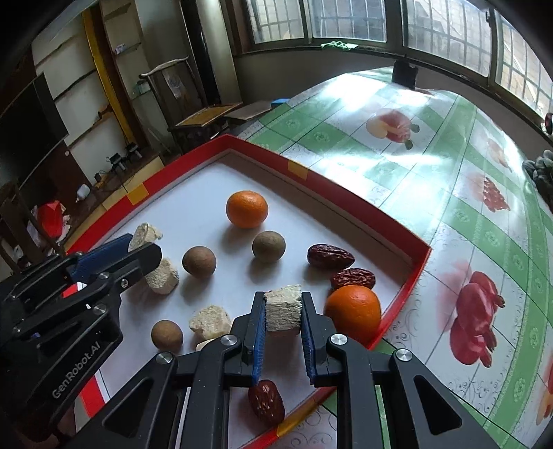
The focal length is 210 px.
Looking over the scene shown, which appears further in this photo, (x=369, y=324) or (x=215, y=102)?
(x=215, y=102)

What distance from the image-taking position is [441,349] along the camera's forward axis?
0.345 feet

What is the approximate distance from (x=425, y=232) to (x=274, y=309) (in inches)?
6.14

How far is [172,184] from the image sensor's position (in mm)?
234

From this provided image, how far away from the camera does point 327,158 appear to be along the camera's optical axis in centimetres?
24.2

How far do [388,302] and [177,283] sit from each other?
15.6 cm

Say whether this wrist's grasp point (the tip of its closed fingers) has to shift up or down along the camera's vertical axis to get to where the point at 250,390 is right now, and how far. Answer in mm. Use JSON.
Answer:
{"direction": "down", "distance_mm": 43}

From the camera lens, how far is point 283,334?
11.1 cm

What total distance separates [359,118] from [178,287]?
319 millimetres

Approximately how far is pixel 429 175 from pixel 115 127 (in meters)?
2.054

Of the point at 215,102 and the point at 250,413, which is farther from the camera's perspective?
the point at 215,102

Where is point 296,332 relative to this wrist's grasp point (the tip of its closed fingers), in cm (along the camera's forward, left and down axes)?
(-1.8, -0.9, 1.2)

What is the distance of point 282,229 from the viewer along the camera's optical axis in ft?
0.578

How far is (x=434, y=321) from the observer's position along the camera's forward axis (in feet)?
0.389

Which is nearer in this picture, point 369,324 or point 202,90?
point 369,324

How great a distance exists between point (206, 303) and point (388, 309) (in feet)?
0.413

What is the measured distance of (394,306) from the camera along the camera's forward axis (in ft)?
0.385

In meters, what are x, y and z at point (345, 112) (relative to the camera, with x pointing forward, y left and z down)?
(0.271, -0.104, -0.207)

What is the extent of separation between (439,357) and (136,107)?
6.823 feet

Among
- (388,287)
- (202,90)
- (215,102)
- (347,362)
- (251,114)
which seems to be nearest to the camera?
(347,362)

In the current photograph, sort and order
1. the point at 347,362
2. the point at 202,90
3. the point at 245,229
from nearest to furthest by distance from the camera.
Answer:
the point at 347,362 < the point at 245,229 < the point at 202,90

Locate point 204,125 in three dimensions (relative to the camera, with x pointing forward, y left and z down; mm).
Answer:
(1102, 456, -738)

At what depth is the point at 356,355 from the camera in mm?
67

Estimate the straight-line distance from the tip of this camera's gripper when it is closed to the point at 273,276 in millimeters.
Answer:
26

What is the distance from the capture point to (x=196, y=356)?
0.232 feet

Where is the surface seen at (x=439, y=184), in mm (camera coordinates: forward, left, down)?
(198, -196, -74)

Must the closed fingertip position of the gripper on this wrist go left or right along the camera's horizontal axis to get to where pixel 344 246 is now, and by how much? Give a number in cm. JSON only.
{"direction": "right", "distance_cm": 5.1}
